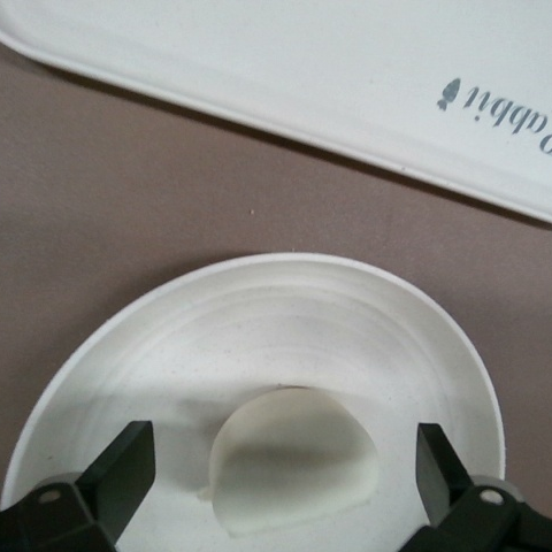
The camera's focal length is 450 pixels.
how far is it the pale bun at pixel (292,461) to the plate at pixel (288,312)
Roughly is fine. Answer: About 6 centimeters.
How far into the scene is the pale bun, counting from the camera? Roughly is fine. Answer: About 17 centimeters.
How wide does the hand have to open to take the pale bun? Roughly is fine. Answer: About 6 centimeters.
